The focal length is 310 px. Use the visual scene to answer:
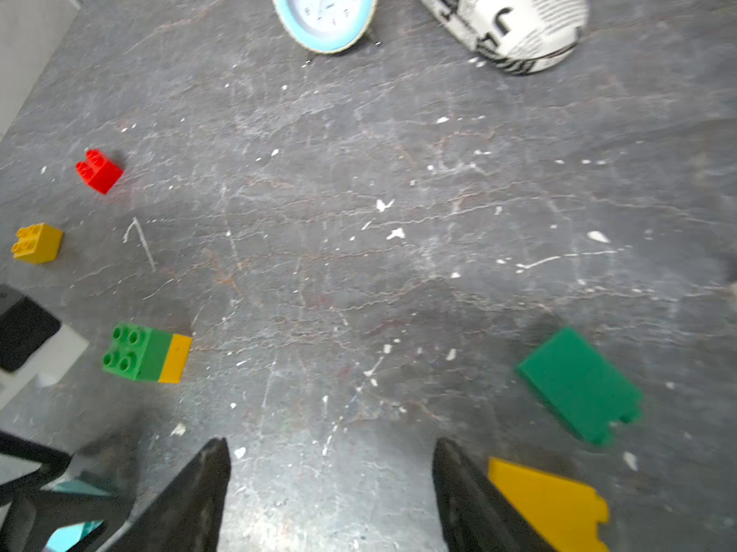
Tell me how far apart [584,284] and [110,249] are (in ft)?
1.226

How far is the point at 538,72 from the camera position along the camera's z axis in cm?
23.1

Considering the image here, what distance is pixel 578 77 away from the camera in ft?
0.732

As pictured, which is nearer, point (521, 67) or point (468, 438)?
point (468, 438)

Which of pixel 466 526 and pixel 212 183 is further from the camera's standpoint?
pixel 212 183

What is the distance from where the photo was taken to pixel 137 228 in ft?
0.887

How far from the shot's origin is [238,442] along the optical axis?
0.191m

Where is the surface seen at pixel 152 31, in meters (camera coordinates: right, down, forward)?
(-0.282, -0.298, 0.374)

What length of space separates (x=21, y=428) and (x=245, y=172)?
0.914 feet

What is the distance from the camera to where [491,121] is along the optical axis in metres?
0.226

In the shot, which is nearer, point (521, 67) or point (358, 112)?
point (521, 67)

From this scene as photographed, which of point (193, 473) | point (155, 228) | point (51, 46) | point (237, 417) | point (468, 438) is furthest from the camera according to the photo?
point (51, 46)

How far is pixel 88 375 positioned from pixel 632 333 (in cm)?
37.1

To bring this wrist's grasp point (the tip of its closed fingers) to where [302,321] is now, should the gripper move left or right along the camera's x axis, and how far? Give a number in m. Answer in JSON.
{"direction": "left", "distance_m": 0.036}

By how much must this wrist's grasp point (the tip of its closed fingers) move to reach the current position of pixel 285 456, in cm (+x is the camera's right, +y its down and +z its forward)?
(-4.1, 5.2, 8.9)

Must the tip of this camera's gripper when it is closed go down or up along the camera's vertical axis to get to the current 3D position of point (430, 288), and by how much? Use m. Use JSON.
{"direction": "up", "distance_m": 0.043}

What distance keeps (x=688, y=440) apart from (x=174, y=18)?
58.2 cm

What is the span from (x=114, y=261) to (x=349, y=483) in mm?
272

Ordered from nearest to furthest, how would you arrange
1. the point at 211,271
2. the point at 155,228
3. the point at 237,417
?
the point at 237,417, the point at 211,271, the point at 155,228

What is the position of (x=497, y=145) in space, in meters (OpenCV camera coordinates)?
(0.084, -0.082, 0.220)

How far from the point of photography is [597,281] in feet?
0.598

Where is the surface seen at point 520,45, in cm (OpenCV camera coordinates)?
(9.3, -13.4, 20.5)

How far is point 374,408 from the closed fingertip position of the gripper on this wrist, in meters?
0.092

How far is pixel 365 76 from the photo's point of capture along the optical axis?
0.266 m

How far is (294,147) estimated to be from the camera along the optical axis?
0.259 meters

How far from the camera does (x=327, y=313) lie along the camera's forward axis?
0.207 metres

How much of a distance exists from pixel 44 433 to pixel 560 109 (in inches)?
17.59
